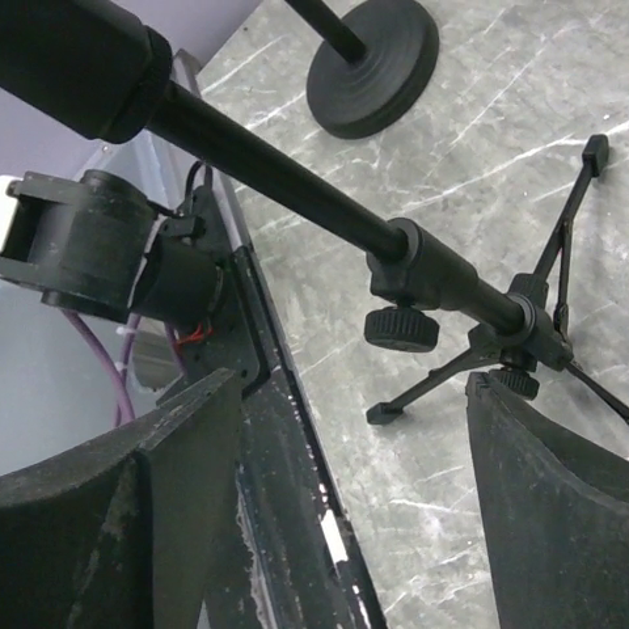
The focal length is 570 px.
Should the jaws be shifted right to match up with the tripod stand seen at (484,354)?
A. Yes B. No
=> A. Yes
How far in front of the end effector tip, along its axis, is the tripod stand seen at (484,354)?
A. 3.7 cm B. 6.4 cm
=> B. 6.4 cm
